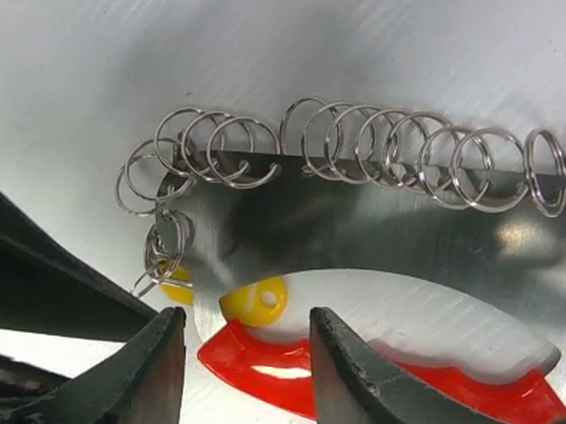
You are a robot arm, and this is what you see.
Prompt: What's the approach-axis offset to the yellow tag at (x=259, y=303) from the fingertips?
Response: 0.024 m

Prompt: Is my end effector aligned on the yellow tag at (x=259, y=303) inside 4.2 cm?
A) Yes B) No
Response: A)

